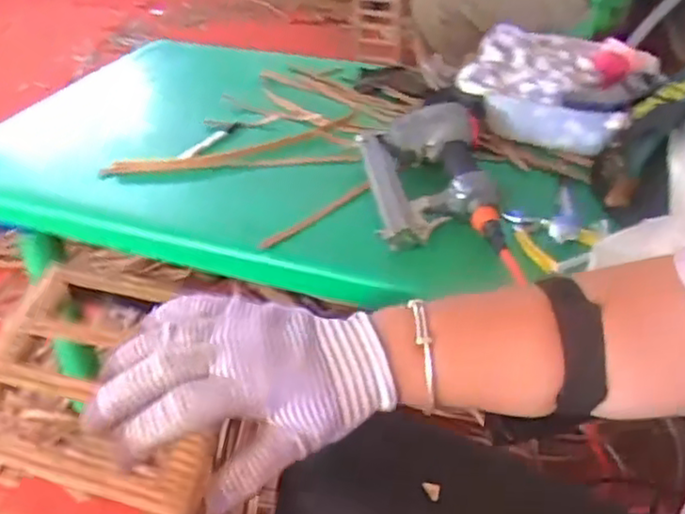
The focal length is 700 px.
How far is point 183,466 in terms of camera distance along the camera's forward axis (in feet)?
1.128

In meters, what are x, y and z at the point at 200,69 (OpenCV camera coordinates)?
(-0.207, -0.275, 1.023)

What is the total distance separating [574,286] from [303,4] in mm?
1892

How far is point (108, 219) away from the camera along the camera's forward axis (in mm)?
807

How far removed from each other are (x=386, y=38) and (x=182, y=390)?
1291 millimetres

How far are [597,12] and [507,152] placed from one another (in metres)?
0.931

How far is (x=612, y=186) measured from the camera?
0.766 metres

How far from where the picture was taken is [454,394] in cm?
39.3

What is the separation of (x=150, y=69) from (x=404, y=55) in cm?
71.3

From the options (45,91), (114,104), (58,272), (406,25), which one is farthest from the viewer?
(45,91)

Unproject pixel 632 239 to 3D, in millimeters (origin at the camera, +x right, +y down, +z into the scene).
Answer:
(261, -16, 630)

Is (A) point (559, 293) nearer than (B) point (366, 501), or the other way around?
(A) point (559, 293)

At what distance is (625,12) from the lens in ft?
5.211

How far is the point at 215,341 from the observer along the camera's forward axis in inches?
14.97

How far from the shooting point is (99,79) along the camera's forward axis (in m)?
1.006

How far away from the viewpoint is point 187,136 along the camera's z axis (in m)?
0.949

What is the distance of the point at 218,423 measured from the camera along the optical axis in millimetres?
361

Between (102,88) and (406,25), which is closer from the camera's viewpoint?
(102,88)

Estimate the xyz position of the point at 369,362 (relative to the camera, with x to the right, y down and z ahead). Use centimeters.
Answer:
(1.5, 6.0, 39.3)

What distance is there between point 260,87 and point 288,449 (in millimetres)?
742

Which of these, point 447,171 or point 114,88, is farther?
point 114,88

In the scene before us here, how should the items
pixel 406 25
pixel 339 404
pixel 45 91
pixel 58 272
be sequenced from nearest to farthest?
pixel 339 404 → pixel 58 272 → pixel 406 25 → pixel 45 91

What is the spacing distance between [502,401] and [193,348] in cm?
17.7
